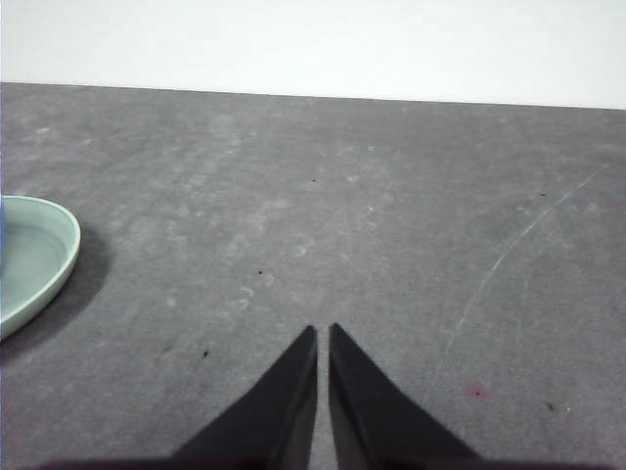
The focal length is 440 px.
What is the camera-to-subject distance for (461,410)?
0.241 meters

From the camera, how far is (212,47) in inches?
26.75

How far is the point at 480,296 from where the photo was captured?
12.50 inches

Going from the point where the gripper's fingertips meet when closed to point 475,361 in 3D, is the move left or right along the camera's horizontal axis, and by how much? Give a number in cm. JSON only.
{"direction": "right", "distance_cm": 9.3}

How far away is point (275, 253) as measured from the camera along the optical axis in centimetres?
35.8

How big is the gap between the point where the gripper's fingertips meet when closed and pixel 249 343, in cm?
16.7

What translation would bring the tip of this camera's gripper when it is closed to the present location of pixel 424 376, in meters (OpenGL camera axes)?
(0.060, -0.054, -0.136)

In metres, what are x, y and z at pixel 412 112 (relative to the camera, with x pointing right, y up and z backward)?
(0.134, 0.178, -0.647)

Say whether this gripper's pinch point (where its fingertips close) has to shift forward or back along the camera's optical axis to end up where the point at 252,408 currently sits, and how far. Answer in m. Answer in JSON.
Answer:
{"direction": "back", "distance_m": 0.043}

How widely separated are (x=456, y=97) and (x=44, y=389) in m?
0.633

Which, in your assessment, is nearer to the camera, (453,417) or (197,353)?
(453,417)

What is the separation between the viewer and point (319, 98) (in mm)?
698

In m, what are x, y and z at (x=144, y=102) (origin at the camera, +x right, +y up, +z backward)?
(-0.269, 0.200, -0.675)

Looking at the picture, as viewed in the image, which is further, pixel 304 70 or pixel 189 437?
pixel 304 70

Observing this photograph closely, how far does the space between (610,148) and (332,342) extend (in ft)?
1.870

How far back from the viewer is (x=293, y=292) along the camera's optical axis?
0.319 m

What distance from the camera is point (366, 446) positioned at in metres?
0.071

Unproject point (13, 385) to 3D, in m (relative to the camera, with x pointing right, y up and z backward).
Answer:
(-0.174, -0.086, -0.250)

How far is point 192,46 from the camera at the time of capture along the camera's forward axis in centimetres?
68.2

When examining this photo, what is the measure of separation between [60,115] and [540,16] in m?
0.680

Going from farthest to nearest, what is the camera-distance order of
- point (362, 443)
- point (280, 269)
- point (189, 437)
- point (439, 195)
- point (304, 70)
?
point (304, 70), point (439, 195), point (280, 269), point (189, 437), point (362, 443)

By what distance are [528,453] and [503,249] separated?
0.591 feet

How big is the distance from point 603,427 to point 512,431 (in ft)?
0.163

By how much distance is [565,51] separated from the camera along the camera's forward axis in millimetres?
624

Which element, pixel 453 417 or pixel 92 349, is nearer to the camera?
pixel 453 417

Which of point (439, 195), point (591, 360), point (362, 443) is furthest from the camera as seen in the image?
point (439, 195)

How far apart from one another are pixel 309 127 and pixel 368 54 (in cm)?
16.5
